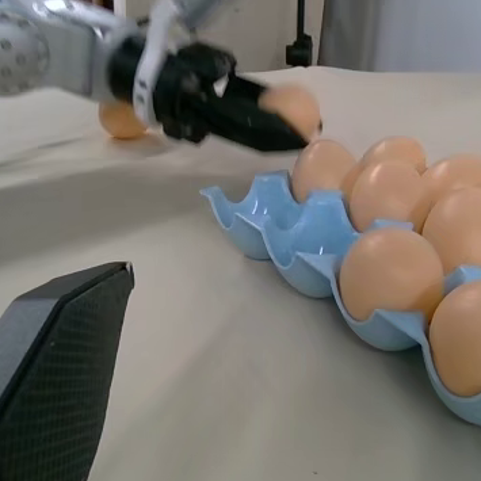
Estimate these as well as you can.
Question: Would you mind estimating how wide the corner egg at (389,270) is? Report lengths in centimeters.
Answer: 4.0 centimeters

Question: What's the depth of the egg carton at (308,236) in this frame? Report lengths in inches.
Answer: 10.3 inches

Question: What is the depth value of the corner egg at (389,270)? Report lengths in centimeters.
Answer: 20.2 centimeters

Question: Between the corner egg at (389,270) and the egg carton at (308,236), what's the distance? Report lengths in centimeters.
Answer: 6.7 centimeters

